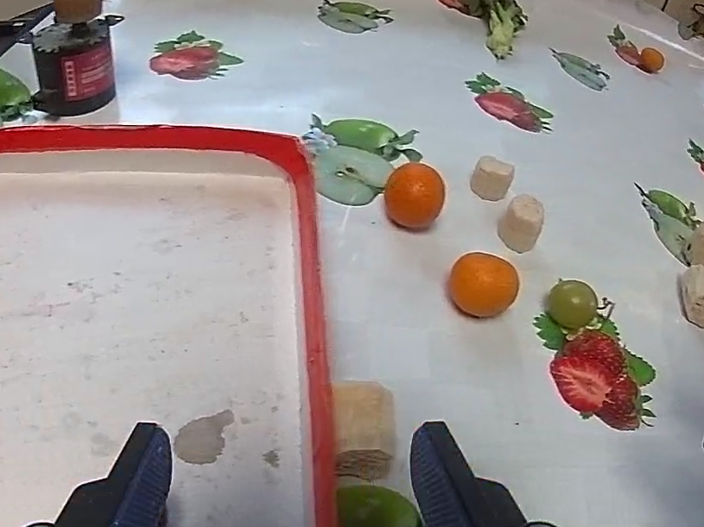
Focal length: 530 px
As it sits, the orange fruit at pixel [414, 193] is 1.3 inches tall.
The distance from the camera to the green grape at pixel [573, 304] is 9.9 inches.
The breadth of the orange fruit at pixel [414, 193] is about 1.3 inches.
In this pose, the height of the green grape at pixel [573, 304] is 0.8 inches.
